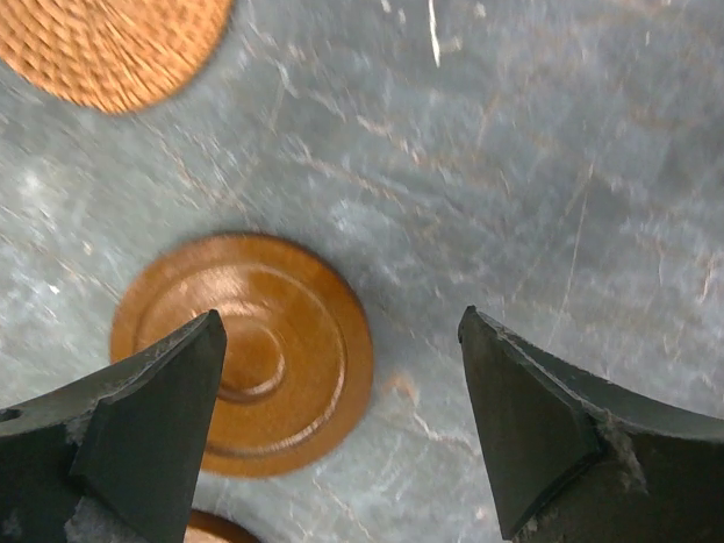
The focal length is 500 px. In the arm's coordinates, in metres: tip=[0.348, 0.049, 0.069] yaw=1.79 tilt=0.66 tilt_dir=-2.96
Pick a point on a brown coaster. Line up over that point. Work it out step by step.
Brown coaster: at (296, 379)
Going straight down, the gripper lands at: (339, 278)
Error right in the image ≈ -0.018 m
Error up in the image ≈ -0.044 m
Image right, in the arm's axes = (cos(yaw), sin(yaw)) = (cos(1.79), sin(1.79)) = (-0.217, 0.976)
Image up, in the arm's axes = (-sin(yaw), cos(yaw)) = (-0.976, -0.217)
Move = error right × image right + error up × image up = -0.018 × (-0.217, 0.976) + (-0.044) × (-0.976, -0.217) = (0.047, -0.008) m
New position = tip + move = (0.348, 0.049) + (0.047, -0.008) = (0.395, 0.041) m
Distance to move = √(0.047² + (-0.008)²) = 0.048 m
Already lined up (within 0.02 m)? 0.048 ≥ 0.02, so no
